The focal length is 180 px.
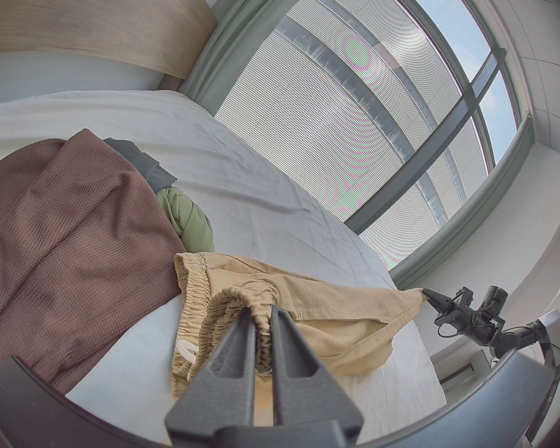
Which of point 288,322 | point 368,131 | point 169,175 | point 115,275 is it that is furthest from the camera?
point 368,131

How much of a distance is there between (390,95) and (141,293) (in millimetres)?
1548

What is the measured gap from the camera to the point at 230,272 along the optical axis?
8.88 inches

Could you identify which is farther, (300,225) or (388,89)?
(388,89)

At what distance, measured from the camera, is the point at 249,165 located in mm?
723

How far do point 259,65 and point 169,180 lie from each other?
105.9 cm

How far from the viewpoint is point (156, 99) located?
19.87 inches

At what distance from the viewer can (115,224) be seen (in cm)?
14.3

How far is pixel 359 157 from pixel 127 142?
1354 mm

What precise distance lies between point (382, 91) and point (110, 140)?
1454mm

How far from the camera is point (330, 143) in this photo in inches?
45.44

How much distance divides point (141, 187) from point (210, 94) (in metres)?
0.974

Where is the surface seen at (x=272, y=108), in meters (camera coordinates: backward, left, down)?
(-0.999, 0.035, -0.710)

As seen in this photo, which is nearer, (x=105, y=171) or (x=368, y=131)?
(x=105, y=171)

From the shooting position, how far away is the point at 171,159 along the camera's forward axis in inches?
13.84

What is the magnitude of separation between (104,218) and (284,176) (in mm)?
967

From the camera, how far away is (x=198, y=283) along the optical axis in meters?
0.166

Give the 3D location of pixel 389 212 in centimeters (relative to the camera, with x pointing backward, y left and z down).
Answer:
(-139.5, -90.2, -8.2)

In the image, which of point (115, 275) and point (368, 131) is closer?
point (115, 275)

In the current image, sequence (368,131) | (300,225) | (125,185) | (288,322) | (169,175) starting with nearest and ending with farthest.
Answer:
(288,322)
(125,185)
(169,175)
(300,225)
(368,131)

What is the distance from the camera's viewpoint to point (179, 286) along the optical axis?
172 millimetres

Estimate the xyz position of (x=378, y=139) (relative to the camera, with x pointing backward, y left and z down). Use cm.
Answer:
(-115.7, -72.5, -59.2)

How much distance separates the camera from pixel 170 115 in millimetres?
502
